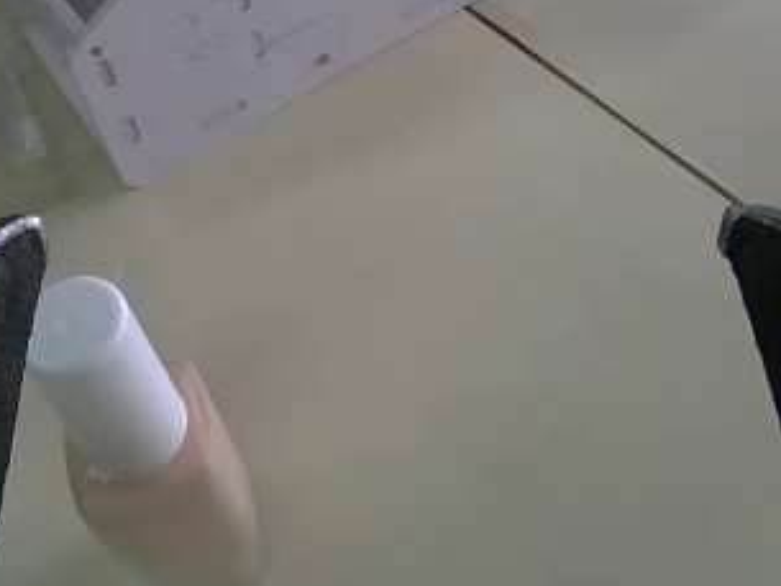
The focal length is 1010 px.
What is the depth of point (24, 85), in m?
0.421
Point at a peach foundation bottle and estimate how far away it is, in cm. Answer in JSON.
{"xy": [157, 472], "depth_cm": 21.6}
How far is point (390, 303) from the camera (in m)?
0.312
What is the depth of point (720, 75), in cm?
34.8
